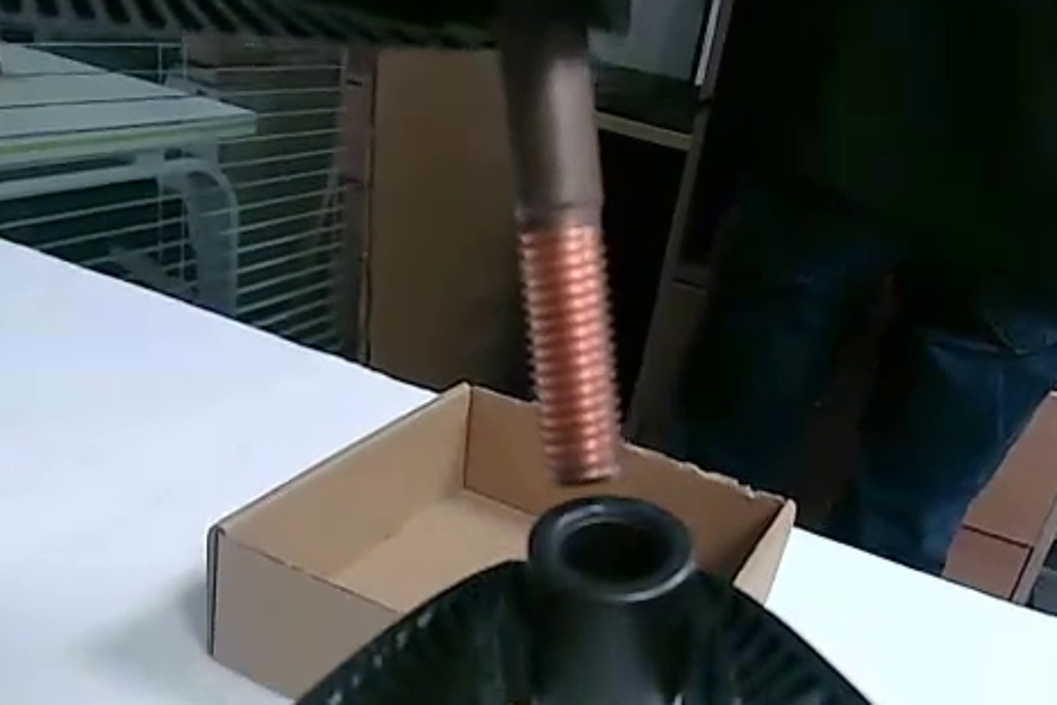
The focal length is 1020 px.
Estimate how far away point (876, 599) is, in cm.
47.0
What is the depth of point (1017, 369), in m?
0.94
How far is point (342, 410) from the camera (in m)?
0.51
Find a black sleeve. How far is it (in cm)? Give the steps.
Location: (612, 683)
Edges: (538, 656), (690, 658)
Size in the image = √((690 - 538)² + (658 - 656)²) = 152 px
Real size ≈ 1.9 cm
Depth = focal length × real size / size in the image = 1020 × 1.9 / 152 = 12.8 cm
